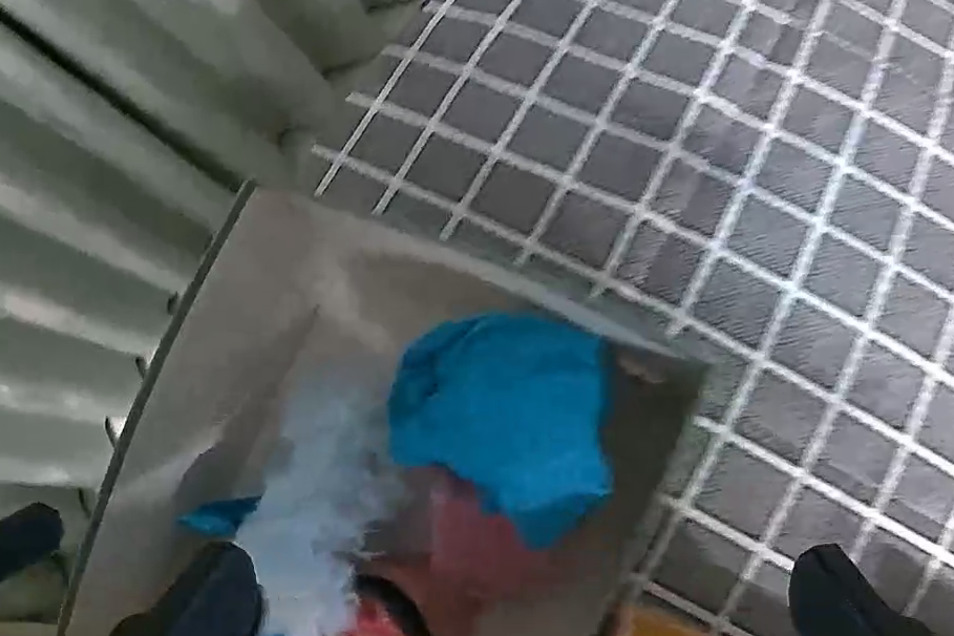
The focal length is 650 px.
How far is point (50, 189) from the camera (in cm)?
63.1
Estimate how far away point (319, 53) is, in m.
0.931
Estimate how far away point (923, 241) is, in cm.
28.4
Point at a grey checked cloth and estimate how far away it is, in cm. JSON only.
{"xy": [761, 90], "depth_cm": 31.5}
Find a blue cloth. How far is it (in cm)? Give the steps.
Position in the image: (492, 398)
Edge pixels: (390, 437), (599, 428)
Span in the image = √((599 - 390)² + (437 - 428)²) = 209 px
Actual span ≈ 7.0 cm
Distance from the camera = focal length · actual span / span in the image = 650 · 7.0 / 209 = 21.8 cm
